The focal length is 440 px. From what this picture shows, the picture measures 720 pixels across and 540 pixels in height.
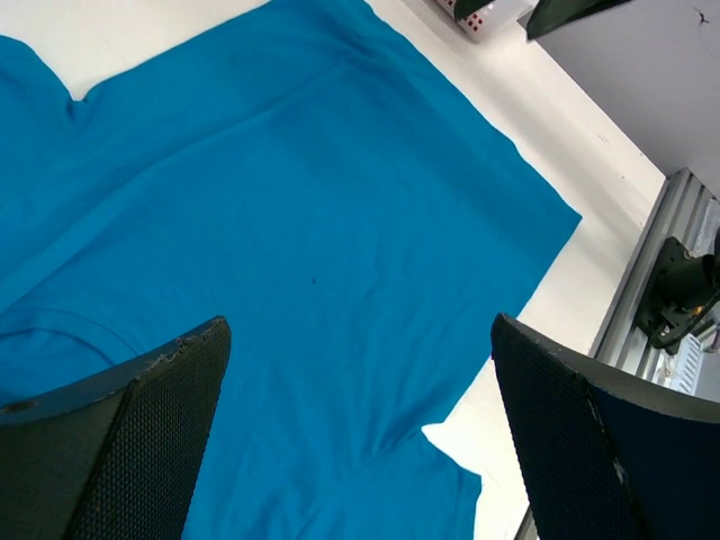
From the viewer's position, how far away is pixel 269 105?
0.453 metres

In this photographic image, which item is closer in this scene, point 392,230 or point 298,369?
point 298,369

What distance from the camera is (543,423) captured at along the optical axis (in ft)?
0.353

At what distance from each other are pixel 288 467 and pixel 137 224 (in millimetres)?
225

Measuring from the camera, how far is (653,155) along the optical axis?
0.806 m

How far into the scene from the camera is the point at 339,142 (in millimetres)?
474

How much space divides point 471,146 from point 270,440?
424mm

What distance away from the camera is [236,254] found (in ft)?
1.240

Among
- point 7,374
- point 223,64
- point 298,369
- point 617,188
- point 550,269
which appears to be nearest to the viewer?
point 7,374

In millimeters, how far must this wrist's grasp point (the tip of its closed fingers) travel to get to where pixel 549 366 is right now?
65

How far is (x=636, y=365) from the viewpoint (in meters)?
0.531

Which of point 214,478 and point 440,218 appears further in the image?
point 440,218

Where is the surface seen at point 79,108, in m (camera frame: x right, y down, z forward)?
(-0.238, -0.138, 0.364)

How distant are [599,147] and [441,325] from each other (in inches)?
18.23

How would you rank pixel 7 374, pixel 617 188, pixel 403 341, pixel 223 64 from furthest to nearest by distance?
1. pixel 617 188
2. pixel 223 64
3. pixel 403 341
4. pixel 7 374

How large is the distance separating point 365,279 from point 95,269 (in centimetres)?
22.4

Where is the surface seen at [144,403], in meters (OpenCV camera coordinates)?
(-0.047, 0.028, 0.093)

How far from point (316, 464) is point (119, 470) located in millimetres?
278

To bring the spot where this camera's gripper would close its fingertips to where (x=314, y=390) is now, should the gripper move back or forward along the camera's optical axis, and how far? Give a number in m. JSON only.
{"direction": "forward", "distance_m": 0.212}

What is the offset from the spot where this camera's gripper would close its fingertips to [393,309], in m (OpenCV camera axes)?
(0.030, 0.017, 0.274)

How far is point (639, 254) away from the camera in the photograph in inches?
24.67

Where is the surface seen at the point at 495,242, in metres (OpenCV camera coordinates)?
(0.154, -0.036, 0.514)

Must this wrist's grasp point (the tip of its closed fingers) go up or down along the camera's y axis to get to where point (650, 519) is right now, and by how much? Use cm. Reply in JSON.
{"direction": "down", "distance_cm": 2.3}

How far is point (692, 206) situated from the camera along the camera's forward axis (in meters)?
0.736

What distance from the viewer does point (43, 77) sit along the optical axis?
358 millimetres

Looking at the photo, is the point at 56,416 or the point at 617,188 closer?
the point at 56,416

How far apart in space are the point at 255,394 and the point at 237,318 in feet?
0.204
